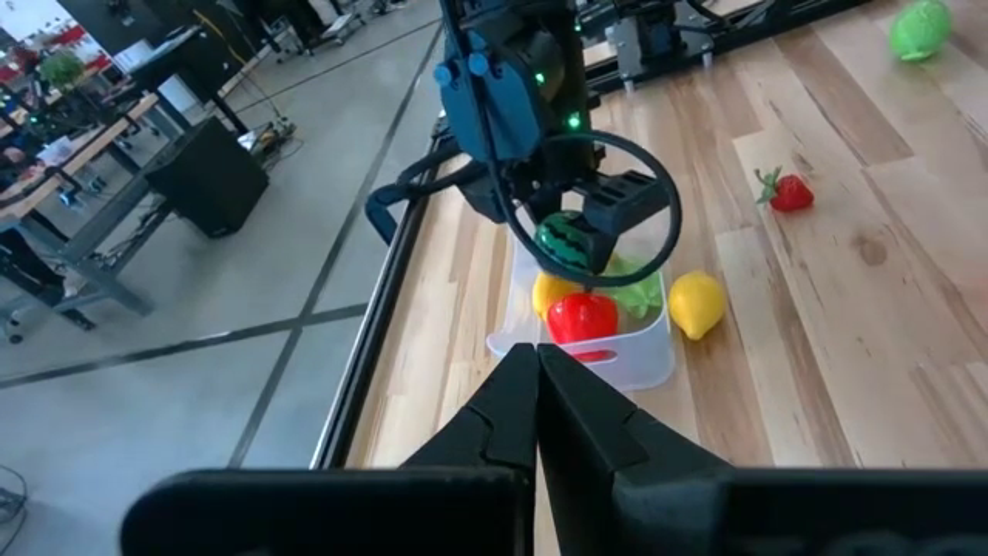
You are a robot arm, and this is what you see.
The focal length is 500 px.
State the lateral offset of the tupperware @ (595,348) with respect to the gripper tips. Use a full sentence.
Lining my fingers up with the tupperware @ (595,348) takes a sideways move of 2.3 in to the right.

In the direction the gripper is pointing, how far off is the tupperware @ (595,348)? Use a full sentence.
Looking down the gripper's axis, the fingertips are behind the tupperware @ (595,348) by 9.0 in.

